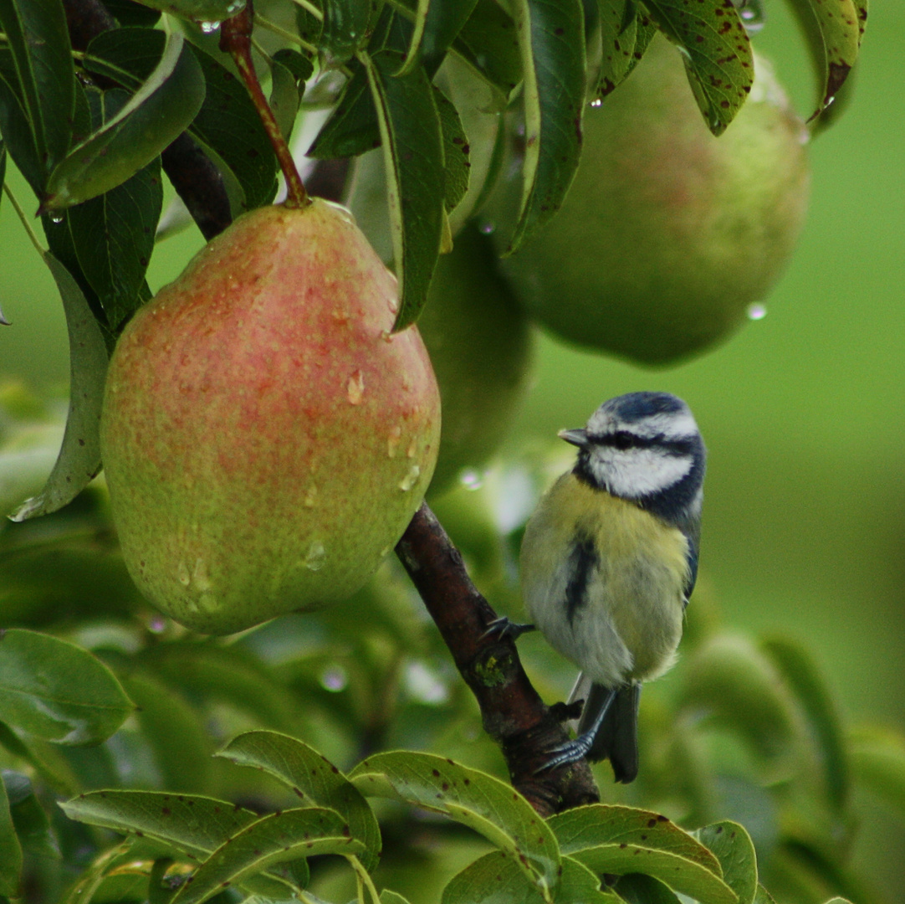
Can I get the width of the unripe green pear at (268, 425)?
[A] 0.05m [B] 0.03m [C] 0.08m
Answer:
[C] 0.08m
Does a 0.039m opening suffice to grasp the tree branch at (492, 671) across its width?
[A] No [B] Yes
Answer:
[B] Yes
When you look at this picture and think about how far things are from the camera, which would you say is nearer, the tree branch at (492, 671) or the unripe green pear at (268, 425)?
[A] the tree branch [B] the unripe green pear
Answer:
[B] the unripe green pear
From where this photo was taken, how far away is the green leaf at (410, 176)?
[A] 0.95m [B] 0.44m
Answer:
[B] 0.44m
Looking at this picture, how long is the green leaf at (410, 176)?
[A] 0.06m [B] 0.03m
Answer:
[A] 0.06m
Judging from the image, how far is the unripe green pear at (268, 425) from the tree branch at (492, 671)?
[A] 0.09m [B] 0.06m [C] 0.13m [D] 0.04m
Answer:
[C] 0.13m
